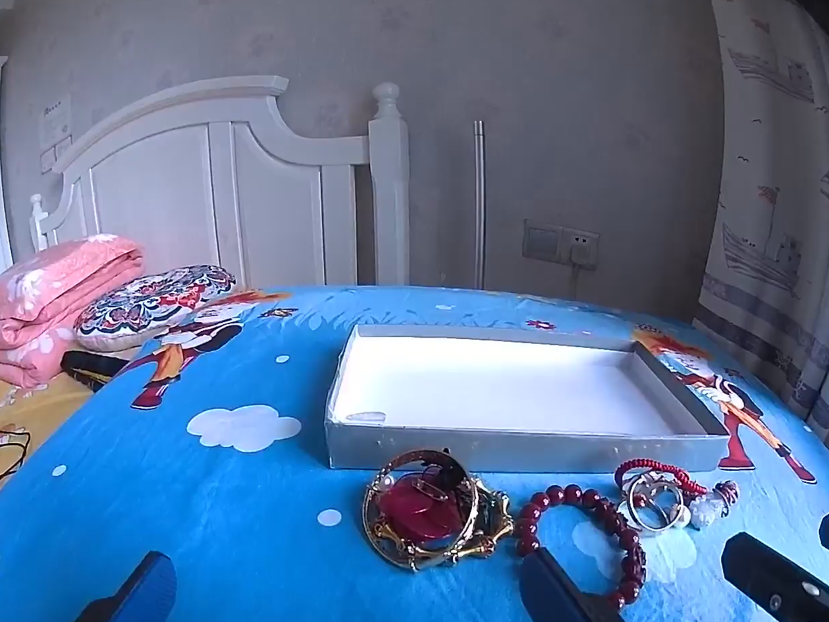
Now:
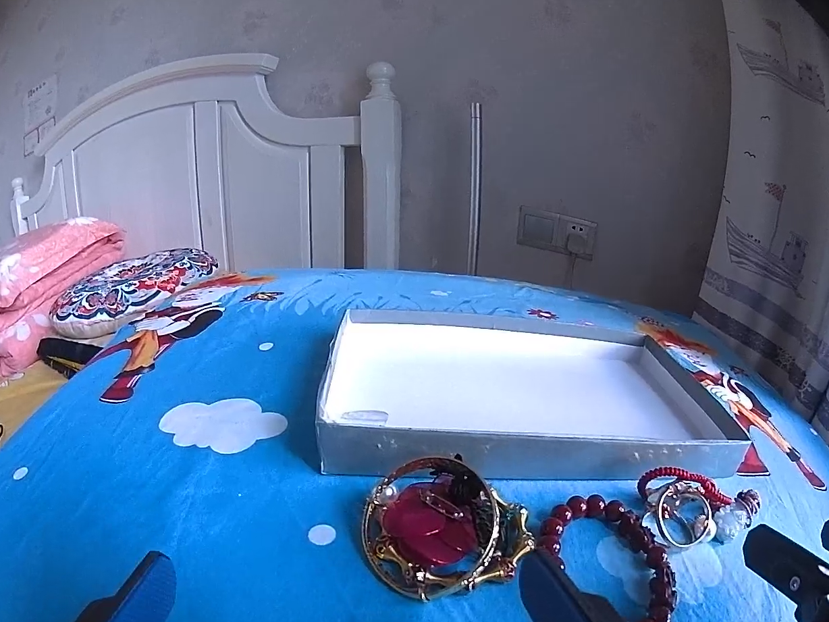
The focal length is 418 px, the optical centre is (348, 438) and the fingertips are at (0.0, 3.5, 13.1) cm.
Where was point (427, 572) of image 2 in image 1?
[417, 546]
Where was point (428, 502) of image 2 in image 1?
[418, 488]
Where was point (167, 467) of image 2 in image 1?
[195, 465]
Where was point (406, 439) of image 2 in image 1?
[402, 437]
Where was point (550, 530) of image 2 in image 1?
[528, 514]
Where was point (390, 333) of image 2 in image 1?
[396, 345]
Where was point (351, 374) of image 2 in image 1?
[358, 382]
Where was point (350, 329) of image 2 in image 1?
[358, 342]
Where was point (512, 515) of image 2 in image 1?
[495, 502]
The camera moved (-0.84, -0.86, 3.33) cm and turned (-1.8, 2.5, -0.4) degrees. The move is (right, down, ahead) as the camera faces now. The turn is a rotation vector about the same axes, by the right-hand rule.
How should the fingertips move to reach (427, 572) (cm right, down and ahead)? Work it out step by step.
Match in image 1: (417, 546)
Lens distortion: small
With the camera's turn undone = (417, 546) rotated by (1.8, -2.5, 0.4) degrees = (397, 532)
Disparity in y = 532 - 572 = -40 px
Pixels from centre = 532 - 438 = 94 px
Depth = (focal length * move down - pixels from centre * move ahead) / disparity = (418 * (-0.86) - 94 * 3.33) / (-40) = (-359.48 - 313.02) / (-40) = -672.5 / (-40) = 16.8 cm
Right of the camera ≈ 3.4 cm
Down from the camera ≈ 5.6 cm
From the fingertips = (right, down, depth) - fingertips = (3.4, 5.6, 16.8) - (0.0, 3.5, 13.1) = (3.4, 2.1, 3.7) cm
Is that point where the fingertips would close? no
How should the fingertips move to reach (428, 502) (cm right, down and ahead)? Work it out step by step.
Match in image 1: (418, 488)
Lens distortion: small
With the camera's turn undone = (418, 488) rotated by (1.8, -2.5, 0.4) degrees = (399, 475)
Disparity in x = 399 - 428 = -29 px
Pixels from centre = 399 - 348 = 51 px
Depth = (focal length * move right - pixels from centre * move ahead) / disparity = (418 * (-0.84) - 51 * 3.33) / (-29) = (-351.12 - 169.83) / (-29) = -520.95 / (-29) = 18.0 cm
Right of the camera = (x - centre x) * depth / focal length = (428 - 348) * 18.0 / 418 = 3.4 cm
Down from the camera = (y - centre y) * depth / focal length = (502 - 438) * 18.0 / 418 = 2.8 cm
From the fingertips = (right, down, depth) - fingertips = (3.4, 2.8, 18.0) - (0.0, 3.5, 13.1) = (3.4, -0.7, 4.9) cm
Is that point where the fingertips would close? no
